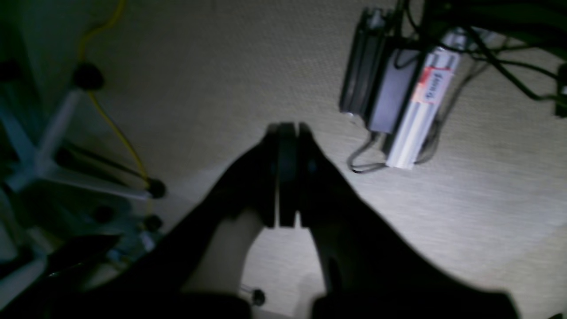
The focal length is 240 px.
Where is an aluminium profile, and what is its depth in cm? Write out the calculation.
Position in the image: (418, 110)
Edges: (395, 167), (447, 50)
Size in pixels = sqrt((447 - 395)**2 + (167 - 50)**2) = 128 px
Actual size ~ 30.1 cm
Distance from the camera = focal length * actual size / size in pixels = 240 * 30.1 / 128 = 56.4 cm
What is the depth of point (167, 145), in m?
0.877
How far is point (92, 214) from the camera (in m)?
1.210
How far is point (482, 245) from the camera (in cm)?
80.9
